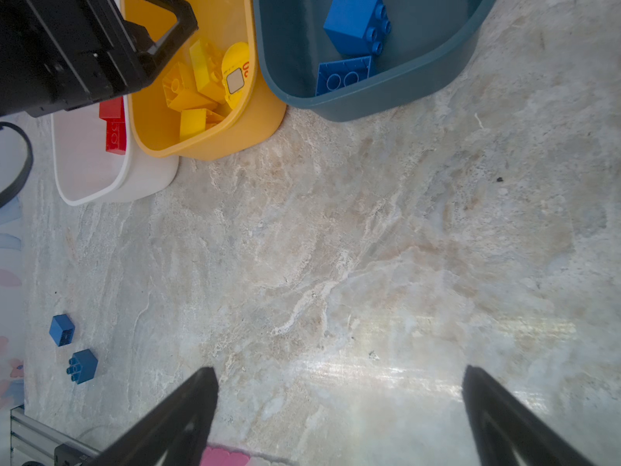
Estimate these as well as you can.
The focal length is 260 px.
Query: Align with the yellow cube at (x=179, y=84): left or right? Format: JSON
Result: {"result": "left"}
Query: how much do we translate the arm in the plane perpendicular to the gripper's axis to target the blue brick at (x=356, y=25)
I need it in metres. Round it. Format: JSON Positive means right and up.
Result: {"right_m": 0.02, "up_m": 0.13}
Query: tell me up or down in the wrist image to point at the yellow cube at (x=179, y=84)
Format: JSON
Result: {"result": "up"}
Query: Work out how far the blue brick at (x=356, y=25) is from the camera's viewpoint. I need it in metres. Round it. Format: JSON
Result: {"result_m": 0.20}
